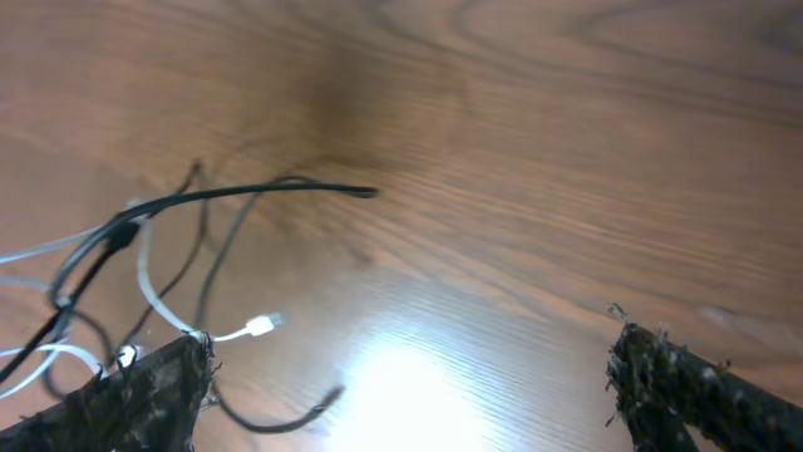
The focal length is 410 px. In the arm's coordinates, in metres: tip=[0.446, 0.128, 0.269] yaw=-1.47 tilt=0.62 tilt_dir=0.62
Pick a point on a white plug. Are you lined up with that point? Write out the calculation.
White plug: at (257, 328)
Spot straight below the gripper: (504, 294)
Gap right in the image ≈ -0.263 m
Gap up in the image ≈ -0.047 m
Image right, in the arm's axes = (cos(yaw), sin(yaw)) = (cos(-1.47), sin(-1.47)) = (0.101, -0.995)
Image up, in the arm's axes = (-sin(yaw), cos(yaw)) = (0.995, 0.101)
Move = gap right × image right + gap up × image up = -0.263 × (0.101, -0.995) + (-0.047) × (0.995, 0.101) = (-0.073, 0.257) m
New position = tip + move = (0.446, 0.128) + (-0.073, 0.257) = (0.373, 0.385) m
Distance to move = √((-0.073)² + 0.257²) = 0.267 m
Lined up (within 0.02 m)? 0.267 ≥ 0.02, so no
